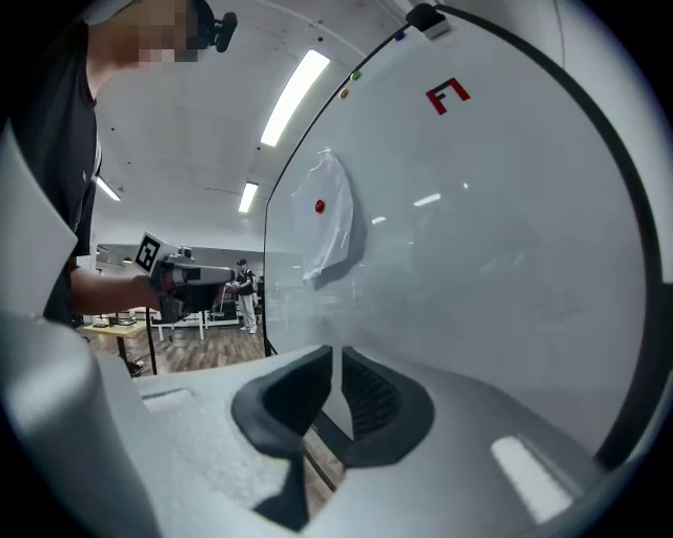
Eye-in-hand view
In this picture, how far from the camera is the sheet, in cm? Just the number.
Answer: 31.7
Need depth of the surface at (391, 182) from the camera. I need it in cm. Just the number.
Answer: 19.7
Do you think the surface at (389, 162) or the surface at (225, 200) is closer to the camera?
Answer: surface at (389, 162)
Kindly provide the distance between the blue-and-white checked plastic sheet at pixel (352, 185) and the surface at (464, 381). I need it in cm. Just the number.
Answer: No blue-and-white checked plastic sheet visible
